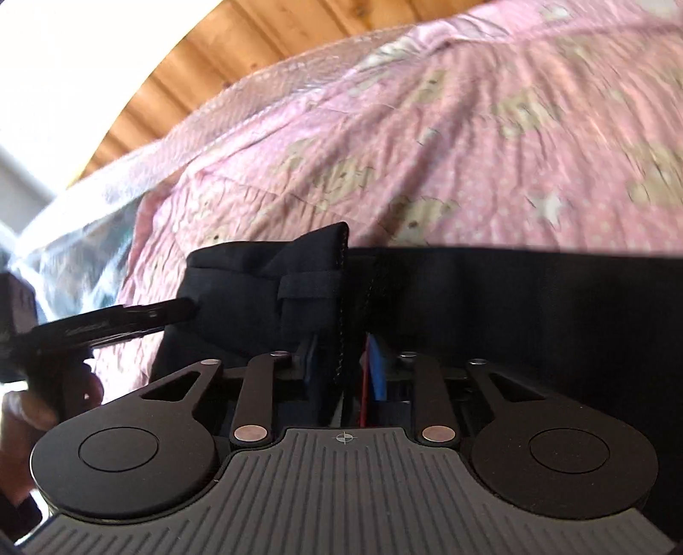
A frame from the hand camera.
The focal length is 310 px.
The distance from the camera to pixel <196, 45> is 31.5 centimeters.
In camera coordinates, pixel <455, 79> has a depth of 30.6 centimeters.
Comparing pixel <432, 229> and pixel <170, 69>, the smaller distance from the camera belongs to pixel <432, 229>.
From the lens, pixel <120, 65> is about 32.3 centimeters away.
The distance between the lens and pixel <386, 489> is 4.4 centimeters.
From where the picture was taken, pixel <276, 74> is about 36.2 centimeters away.
